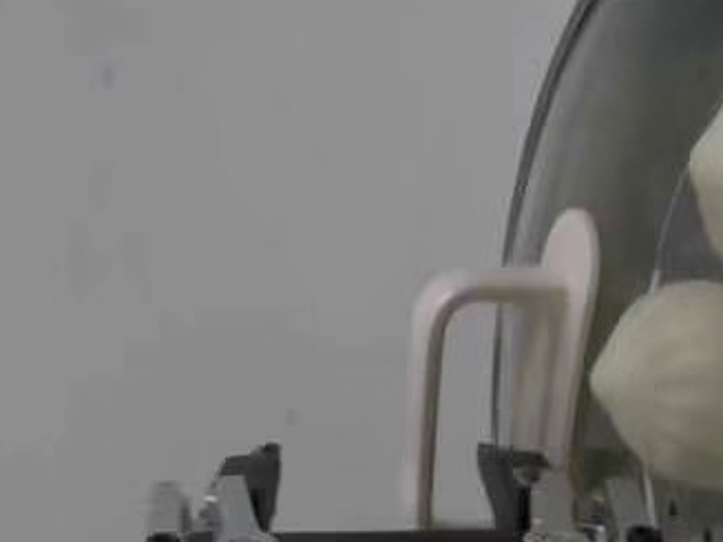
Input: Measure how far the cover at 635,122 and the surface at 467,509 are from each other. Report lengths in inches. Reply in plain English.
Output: My estimate is 12.4 inches.
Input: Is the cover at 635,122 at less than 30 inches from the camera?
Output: Yes
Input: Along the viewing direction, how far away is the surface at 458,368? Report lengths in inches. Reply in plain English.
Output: Depth: 20.0 inches.
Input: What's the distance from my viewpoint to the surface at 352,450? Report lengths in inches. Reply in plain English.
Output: I'd say 19.8 inches.
